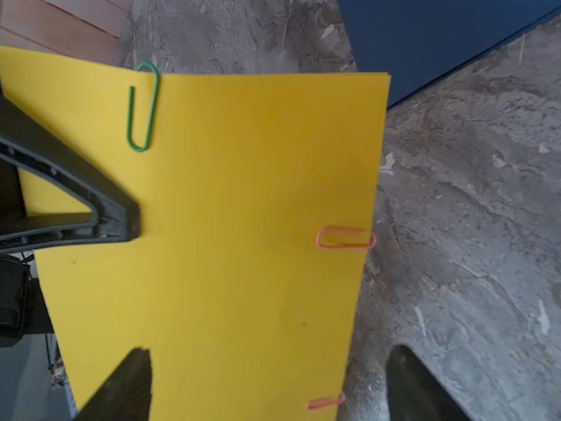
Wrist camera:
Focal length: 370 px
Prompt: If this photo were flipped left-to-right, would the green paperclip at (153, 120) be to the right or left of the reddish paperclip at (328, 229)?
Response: right

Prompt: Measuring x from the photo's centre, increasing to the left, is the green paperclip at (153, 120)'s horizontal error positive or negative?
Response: positive

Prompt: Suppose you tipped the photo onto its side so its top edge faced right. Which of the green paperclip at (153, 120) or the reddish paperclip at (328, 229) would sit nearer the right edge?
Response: the green paperclip

